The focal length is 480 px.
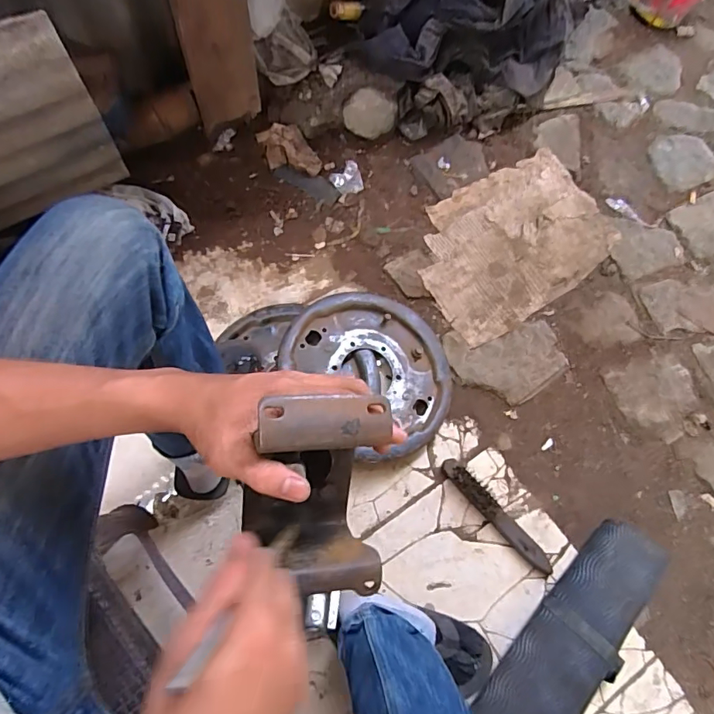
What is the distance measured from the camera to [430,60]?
0.929 meters

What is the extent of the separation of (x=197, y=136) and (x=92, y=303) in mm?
720

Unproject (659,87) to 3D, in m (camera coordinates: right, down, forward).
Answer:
(0.697, -0.622, 1.114)

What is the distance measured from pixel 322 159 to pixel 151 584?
0.836 metres

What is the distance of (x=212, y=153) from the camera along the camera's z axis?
3.220 feet

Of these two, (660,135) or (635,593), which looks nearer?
(635,593)

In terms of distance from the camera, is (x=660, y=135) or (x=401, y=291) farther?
(x=660, y=135)

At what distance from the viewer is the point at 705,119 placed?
43.39 inches

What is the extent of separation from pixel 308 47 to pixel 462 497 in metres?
0.910

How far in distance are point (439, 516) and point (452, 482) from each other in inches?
2.37

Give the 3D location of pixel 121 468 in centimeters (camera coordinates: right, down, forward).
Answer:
(-38.3, 18.1, 78.8)

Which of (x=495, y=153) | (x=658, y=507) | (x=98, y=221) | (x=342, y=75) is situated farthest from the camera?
(x=495, y=153)

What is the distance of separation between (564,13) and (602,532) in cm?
101.2

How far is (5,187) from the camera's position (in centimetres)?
73.2

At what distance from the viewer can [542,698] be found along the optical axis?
2.208 feet

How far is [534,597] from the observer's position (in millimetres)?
776

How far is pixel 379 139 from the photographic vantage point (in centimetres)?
99.5

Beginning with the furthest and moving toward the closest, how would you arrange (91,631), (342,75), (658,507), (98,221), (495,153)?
(495,153) > (342,75) > (658,507) > (91,631) > (98,221)

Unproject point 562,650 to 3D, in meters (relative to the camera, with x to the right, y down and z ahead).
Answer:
(0.295, 0.421, 0.692)

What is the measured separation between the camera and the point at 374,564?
35.0 cm

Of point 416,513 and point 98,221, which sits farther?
point 416,513

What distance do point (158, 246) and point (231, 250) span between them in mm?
530

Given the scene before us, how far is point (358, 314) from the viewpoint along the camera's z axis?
0.878 meters
